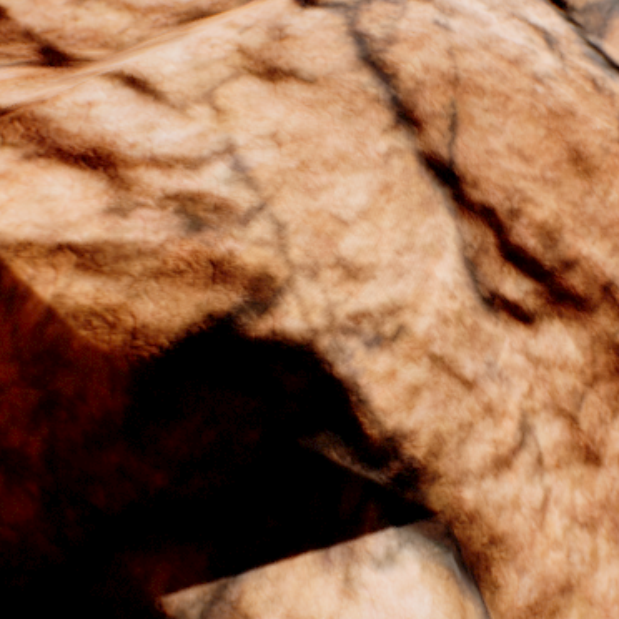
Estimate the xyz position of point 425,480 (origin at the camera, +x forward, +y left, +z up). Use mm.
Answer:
(2612, -587, -842)

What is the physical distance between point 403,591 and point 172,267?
1.75 m

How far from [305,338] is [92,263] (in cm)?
99

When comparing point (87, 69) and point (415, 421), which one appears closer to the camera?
point (415, 421)

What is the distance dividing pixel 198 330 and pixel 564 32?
4.30 meters

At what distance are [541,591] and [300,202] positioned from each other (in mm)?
2421

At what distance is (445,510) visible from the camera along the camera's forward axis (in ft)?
8.53

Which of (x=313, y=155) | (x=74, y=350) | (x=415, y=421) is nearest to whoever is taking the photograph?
(x=74, y=350)

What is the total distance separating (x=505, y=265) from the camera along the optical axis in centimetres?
335

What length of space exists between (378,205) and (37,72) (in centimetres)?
232

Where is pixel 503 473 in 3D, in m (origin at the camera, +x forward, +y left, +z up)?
(2.82, -1.07, -0.89)

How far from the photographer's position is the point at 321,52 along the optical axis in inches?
136

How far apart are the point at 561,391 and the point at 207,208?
2.39 m

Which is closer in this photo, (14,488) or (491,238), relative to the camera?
(14,488)

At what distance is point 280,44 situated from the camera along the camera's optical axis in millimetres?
3431

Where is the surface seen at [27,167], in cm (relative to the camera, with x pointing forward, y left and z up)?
(268, 130, 67)

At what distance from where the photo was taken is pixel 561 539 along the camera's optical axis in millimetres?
2863

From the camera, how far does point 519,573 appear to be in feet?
8.81

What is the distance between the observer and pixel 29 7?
13.4ft

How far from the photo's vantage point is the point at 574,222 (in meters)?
3.65

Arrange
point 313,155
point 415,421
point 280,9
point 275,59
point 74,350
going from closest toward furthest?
point 74,350 < point 415,421 < point 313,155 < point 275,59 < point 280,9

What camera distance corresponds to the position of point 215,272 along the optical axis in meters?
2.56

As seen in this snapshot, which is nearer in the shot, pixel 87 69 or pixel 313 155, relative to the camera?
pixel 313 155
